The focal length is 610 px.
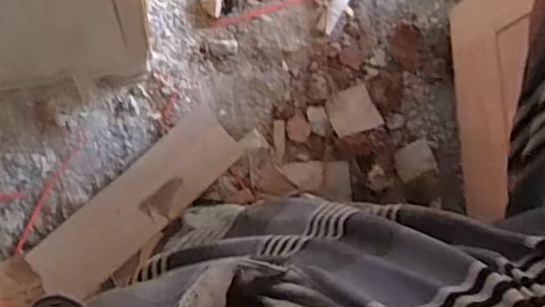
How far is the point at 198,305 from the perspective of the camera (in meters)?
0.272

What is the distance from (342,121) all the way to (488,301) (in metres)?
1.269

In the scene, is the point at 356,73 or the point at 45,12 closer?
the point at 45,12

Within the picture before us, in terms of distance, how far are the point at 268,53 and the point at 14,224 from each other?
0.731 meters

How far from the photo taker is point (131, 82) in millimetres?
1408

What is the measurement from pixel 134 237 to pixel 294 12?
678 mm

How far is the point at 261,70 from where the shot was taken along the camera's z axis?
4.929ft

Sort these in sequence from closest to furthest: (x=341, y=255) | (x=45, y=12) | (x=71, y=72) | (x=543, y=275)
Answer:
(x=543, y=275) < (x=341, y=255) < (x=45, y=12) < (x=71, y=72)

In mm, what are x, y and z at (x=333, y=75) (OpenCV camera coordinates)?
(151, -194, 1532)

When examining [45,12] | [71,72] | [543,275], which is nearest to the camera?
[543,275]

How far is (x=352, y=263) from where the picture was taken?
0.333 meters

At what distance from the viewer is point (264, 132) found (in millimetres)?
1484

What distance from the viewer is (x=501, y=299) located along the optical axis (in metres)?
0.253

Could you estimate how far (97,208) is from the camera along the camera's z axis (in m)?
1.386

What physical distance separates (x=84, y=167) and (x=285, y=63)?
0.552 metres

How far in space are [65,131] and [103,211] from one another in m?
0.205

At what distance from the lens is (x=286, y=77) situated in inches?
59.65

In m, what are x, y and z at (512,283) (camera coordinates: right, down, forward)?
(0.097, 0.053, 0.255)

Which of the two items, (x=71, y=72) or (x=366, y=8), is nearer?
(x=71, y=72)

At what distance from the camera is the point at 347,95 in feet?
5.013

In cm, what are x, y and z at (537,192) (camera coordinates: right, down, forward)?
(13.0, 1.9, 31.2)

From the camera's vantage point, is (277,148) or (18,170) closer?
(18,170)

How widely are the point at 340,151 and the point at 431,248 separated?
1198 millimetres
